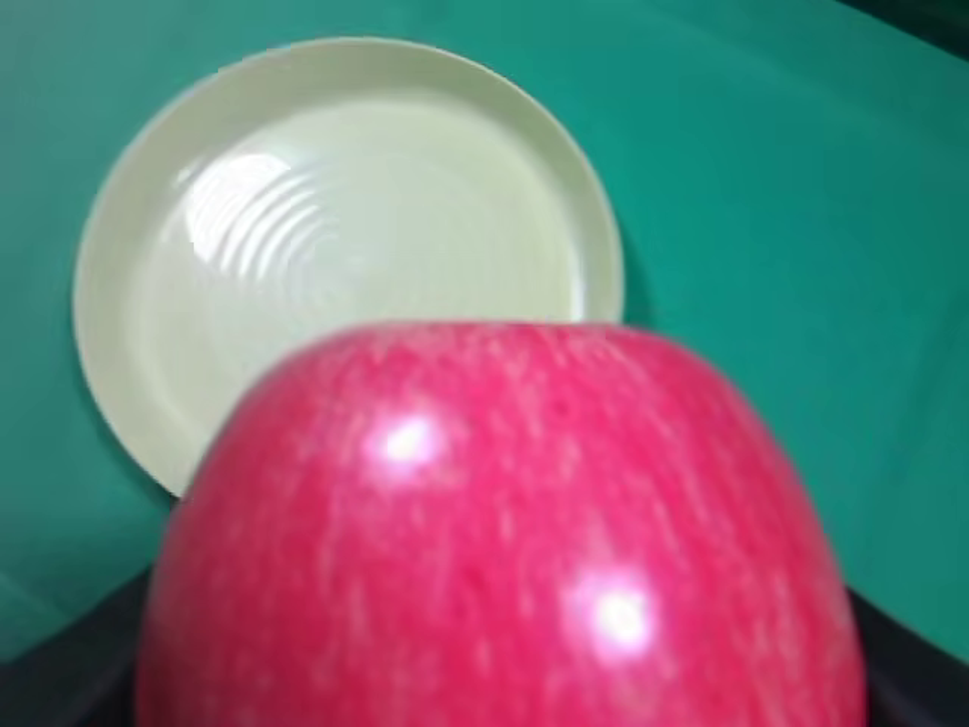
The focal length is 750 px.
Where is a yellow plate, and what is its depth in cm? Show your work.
Location: (348, 229)
Edges: (73, 331), (570, 136)
Size in pixels = √((570 − 73)² + (331 − 136)²) = 534 px
Real size ≈ 18.5 cm
Distance from the camera = focal length × real size / size in pixels = 750 × 18.5 / 534 = 26.0 cm
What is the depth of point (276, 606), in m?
0.062
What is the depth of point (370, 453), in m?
0.068
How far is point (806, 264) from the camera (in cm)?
27.0
